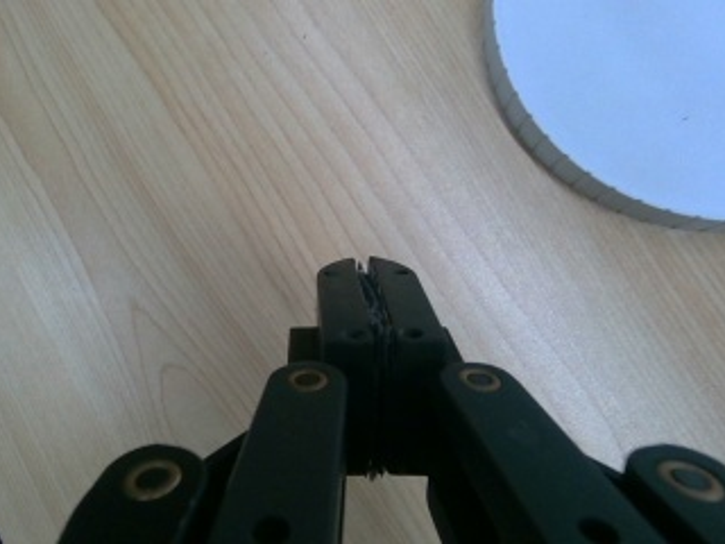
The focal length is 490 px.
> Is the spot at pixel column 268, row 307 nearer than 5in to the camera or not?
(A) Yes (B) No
(B) No
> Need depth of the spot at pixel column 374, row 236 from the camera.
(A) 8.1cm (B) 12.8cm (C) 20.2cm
(C) 20.2cm
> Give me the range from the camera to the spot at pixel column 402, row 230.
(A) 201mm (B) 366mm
(A) 201mm
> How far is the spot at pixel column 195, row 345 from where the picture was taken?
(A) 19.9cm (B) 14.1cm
(A) 19.9cm
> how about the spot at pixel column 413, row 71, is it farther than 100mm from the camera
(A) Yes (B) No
(A) Yes
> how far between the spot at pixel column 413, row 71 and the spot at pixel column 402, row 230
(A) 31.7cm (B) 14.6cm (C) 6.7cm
(C) 6.7cm
